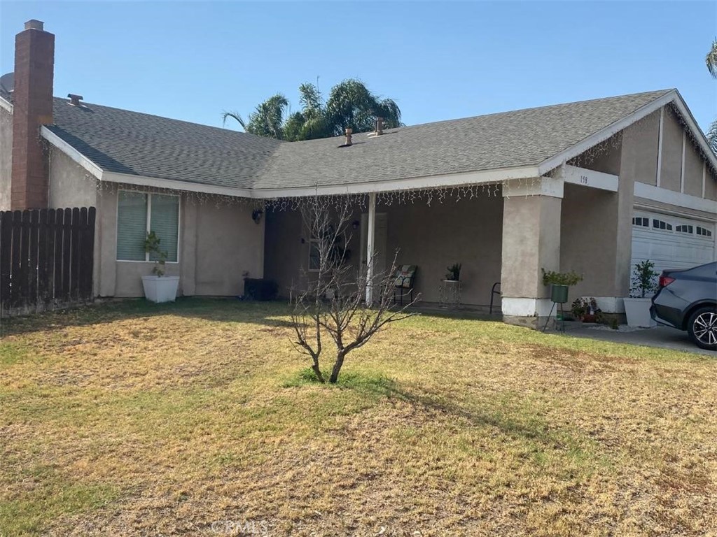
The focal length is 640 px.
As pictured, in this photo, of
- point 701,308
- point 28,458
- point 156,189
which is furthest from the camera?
point 156,189

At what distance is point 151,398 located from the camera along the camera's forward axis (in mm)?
6863

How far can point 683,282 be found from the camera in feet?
32.2

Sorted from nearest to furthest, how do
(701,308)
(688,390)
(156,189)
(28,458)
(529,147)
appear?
(28,458)
(688,390)
(701,308)
(529,147)
(156,189)

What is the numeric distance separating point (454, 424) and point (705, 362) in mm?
4573

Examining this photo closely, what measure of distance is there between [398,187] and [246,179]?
4.64 m

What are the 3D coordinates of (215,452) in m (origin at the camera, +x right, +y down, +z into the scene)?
(-1.19, 1.53, 5.32)

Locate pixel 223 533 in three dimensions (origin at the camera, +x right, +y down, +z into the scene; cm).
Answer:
(-88, 174, 421)

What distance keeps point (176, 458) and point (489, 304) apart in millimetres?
10338

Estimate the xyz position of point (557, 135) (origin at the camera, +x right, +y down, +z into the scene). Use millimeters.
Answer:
(3666, -2455, 11828)

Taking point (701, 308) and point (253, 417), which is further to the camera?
point (701, 308)

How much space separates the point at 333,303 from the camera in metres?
6.93

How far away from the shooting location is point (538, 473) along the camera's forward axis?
4.89 metres

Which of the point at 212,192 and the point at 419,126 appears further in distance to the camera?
the point at 419,126

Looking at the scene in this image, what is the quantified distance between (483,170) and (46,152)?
9.57 meters

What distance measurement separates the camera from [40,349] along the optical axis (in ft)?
29.5

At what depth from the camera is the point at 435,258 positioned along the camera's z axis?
15.6 meters

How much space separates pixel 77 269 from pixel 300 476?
8965 millimetres

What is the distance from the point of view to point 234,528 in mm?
4270

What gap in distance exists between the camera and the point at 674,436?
18.6 ft

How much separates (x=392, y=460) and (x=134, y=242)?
9892mm

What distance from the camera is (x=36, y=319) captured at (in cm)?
1080

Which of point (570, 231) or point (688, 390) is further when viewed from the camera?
point (570, 231)
